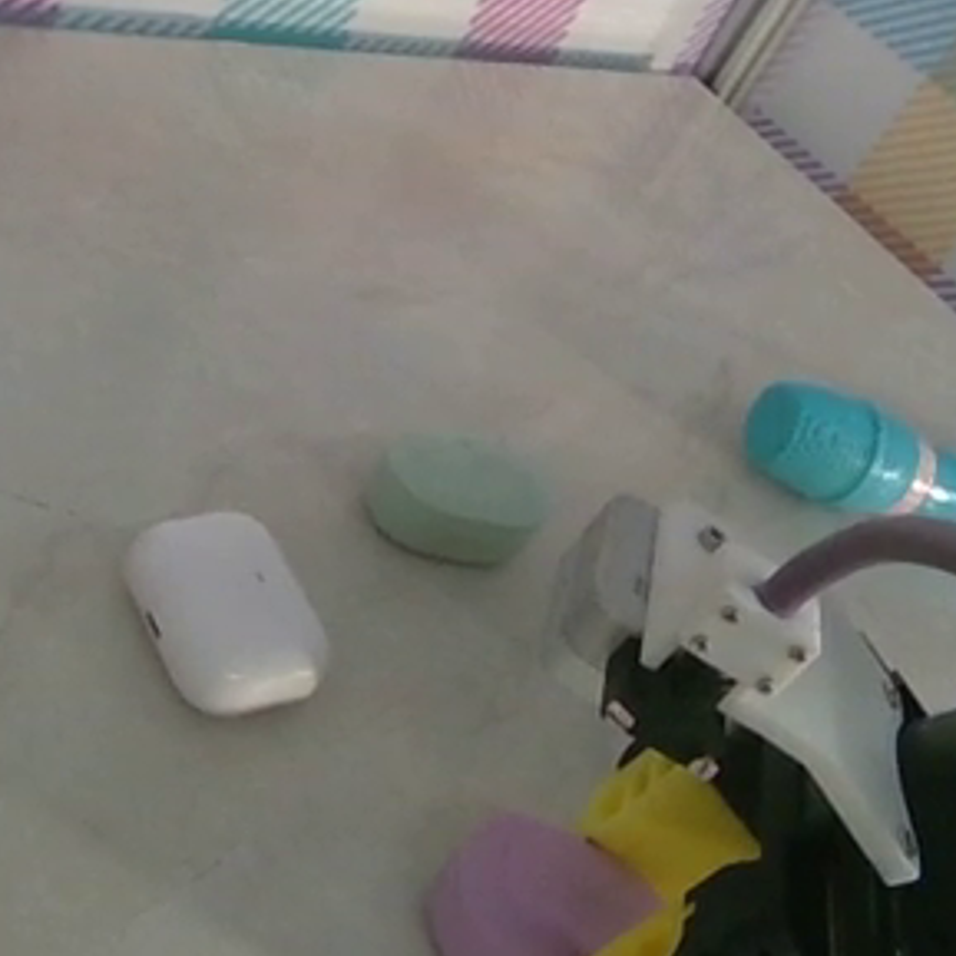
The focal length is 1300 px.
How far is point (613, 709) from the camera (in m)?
0.25
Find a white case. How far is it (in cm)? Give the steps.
Pixel: (219, 607)
Edges: (179, 520), (272, 707)
Apparent span = √((272 - 179)² + (707 - 520)²) = 209 px
True span ≈ 5.7 cm
Depth = focal length · true span / apparent span = 1300 · 5.7 / 209 = 35.5 cm
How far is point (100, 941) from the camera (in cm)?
28.4
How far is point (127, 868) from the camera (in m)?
0.30
